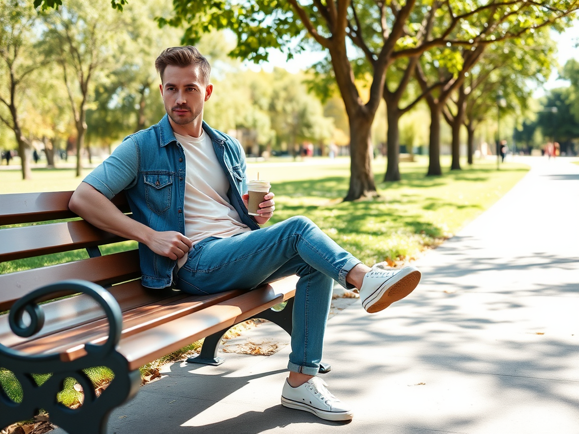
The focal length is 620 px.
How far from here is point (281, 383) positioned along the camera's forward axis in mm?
3371

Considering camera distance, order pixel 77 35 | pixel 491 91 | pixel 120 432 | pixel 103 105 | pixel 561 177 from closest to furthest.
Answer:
1. pixel 120 432
2. pixel 561 177
3. pixel 77 35
4. pixel 491 91
5. pixel 103 105

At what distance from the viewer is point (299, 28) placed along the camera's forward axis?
47.8ft

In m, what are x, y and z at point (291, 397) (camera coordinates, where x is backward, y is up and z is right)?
(-3.02, -0.88, 0.01)

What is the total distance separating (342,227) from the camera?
9688mm

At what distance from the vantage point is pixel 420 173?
1275 inches

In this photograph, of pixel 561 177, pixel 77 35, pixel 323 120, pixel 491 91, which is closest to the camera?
pixel 561 177

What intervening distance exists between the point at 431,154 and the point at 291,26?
1589cm

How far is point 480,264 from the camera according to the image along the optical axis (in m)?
6.86

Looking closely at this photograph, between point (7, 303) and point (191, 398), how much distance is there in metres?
1.10

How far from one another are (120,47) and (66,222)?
3512 centimetres

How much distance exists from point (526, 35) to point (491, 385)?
1729 centimetres

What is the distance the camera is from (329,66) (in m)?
26.3

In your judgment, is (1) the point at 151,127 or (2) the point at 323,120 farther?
(2) the point at 323,120

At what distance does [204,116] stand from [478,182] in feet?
76.0

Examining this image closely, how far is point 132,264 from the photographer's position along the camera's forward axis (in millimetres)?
3354

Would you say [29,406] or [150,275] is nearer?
[29,406]

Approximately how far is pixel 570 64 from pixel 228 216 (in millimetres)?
63850

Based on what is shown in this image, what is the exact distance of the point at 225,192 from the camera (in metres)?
3.56

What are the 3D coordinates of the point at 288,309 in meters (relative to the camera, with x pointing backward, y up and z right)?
(-3.74, -0.56, -0.01)

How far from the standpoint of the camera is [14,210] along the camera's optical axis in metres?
2.77

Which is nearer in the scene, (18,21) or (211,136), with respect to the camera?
(211,136)

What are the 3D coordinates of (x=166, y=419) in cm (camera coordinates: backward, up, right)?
(-295, -96, -58)
